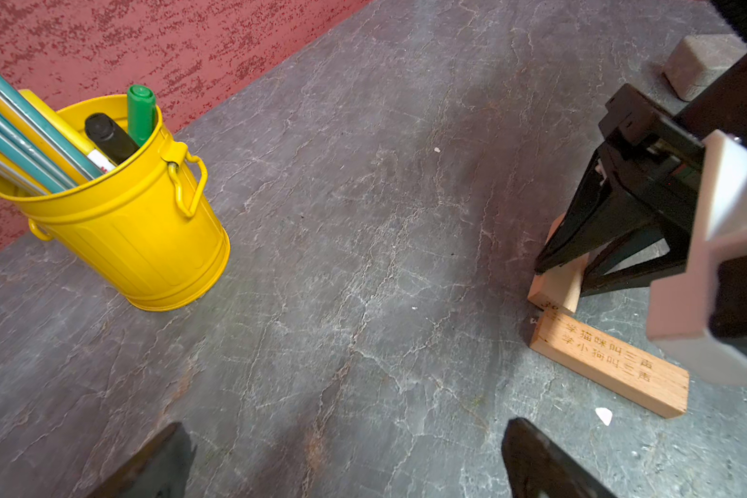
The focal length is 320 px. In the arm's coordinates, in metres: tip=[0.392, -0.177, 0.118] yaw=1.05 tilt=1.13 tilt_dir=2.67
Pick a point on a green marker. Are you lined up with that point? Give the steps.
Green marker: pixel (142, 102)
Spot straight below the gripper: (369, 474)
Gap right in the image ≈ -0.118 m
Gap up in the image ≈ 0.163 m
Image right, in the arm's axes = (cos(yaw), sin(yaw)) = (cos(1.05), sin(1.05)) = (0.498, 0.867)
Image up, in the arm's axes = (-sin(yaw), cos(yaw)) = (-0.867, 0.498)
Move = gap right × image right + gap up × image up = -0.118 × (0.498, 0.867) + 0.163 × (-0.867, 0.498) = (-0.200, -0.021) m
Target = tip + move = (0.392, -0.177) + (-0.200, -0.021) = (0.192, -0.198) m
Length of the move = √((-0.200)² + (-0.021)²) = 0.201 m
Lined up (within 0.02 m)? 0.201 ≥ 0.02, so no
